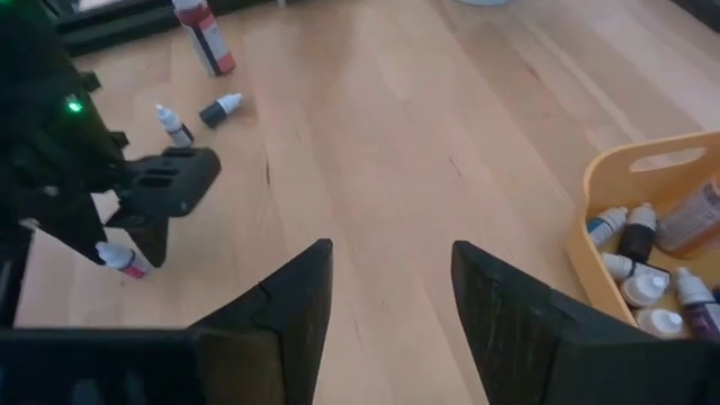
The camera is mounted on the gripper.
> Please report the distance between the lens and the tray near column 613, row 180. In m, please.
0.246 m.
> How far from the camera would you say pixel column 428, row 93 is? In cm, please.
37.6 cm.
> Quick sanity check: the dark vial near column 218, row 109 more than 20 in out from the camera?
No.
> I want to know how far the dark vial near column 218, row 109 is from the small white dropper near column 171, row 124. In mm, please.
50 mm.
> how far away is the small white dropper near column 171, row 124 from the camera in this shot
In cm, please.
35.1 cm.
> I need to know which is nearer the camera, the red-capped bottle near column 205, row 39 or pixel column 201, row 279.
Pixel column 201, row 279.
